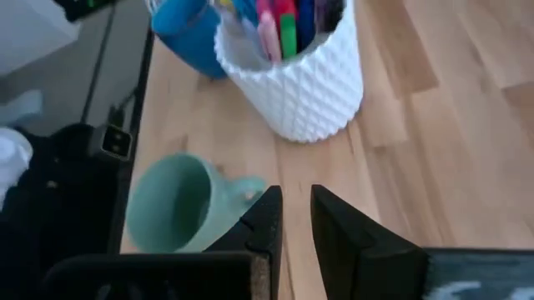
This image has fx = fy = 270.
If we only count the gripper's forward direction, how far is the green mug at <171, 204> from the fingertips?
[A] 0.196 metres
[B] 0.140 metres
B
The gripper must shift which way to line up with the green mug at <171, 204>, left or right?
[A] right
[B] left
B
